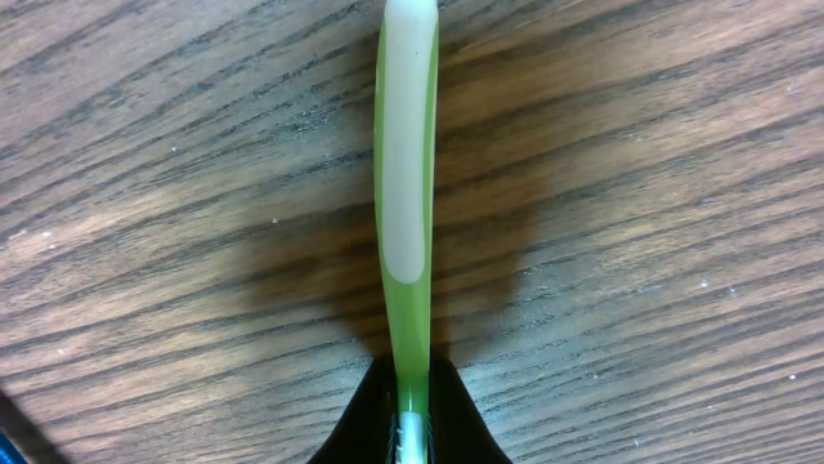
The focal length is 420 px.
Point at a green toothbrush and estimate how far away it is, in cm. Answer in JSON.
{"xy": [407, 49], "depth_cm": 6.9}
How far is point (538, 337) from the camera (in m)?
0.091
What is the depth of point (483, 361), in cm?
9.4
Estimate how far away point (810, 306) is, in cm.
8.7
